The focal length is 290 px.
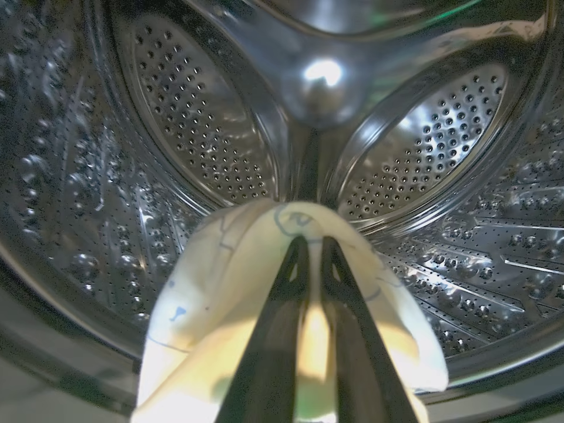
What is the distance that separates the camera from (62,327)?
0.170 metres

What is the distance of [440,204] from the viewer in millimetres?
343

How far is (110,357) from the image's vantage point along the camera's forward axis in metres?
0.181

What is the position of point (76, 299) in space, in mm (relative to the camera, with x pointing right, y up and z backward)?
(-121, -52, -183)

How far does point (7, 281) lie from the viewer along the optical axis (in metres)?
0.154

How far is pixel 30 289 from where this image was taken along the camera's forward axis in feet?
0.533

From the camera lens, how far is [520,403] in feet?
0.450

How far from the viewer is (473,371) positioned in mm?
164

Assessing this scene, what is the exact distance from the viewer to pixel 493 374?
154 mm

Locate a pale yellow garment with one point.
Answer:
[218,294]
